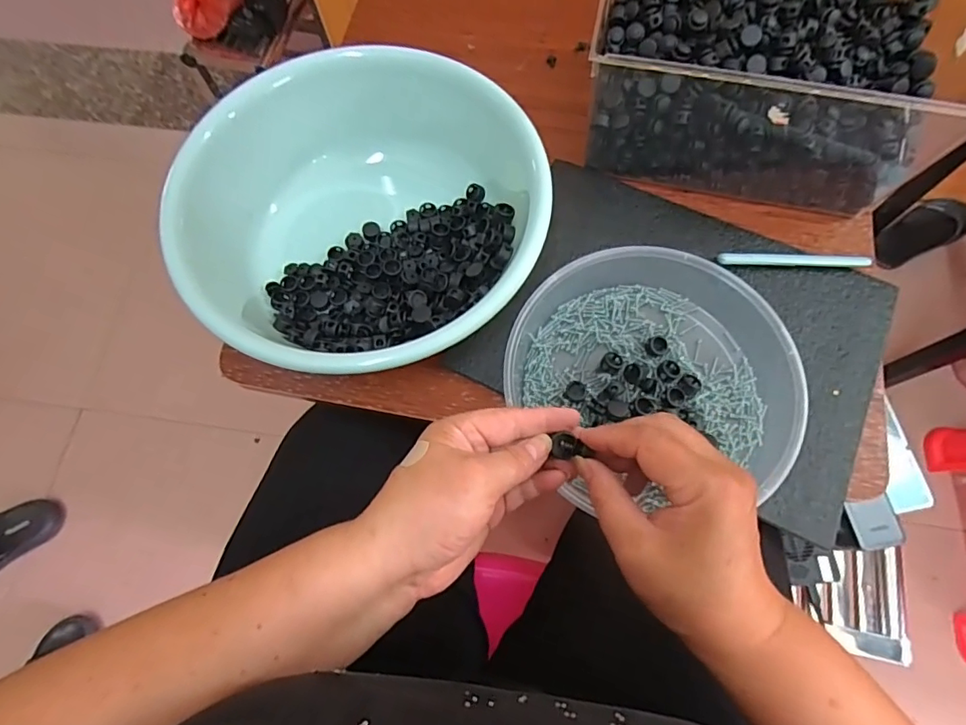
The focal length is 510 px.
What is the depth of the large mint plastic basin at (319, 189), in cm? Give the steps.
Endpoints: (159, 211), (552, 211)
True size: about 33.3 cm
Size in the image = 552 - 159 = 393 px
Distance = focal length * true size / size in the image = 510 * 33.3 / 393 = 43.2 cm
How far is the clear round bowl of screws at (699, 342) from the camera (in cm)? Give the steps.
Endpoints: (514, 320), (805, 435)
True size: about 25.5 cm
Size in the image = sqrt((805 - 514)^2 + (435 - 320)^2) = 313 px
Distance = focal length * true size / size in the image = 510 * 25.5 / 313 = 41.5 cm
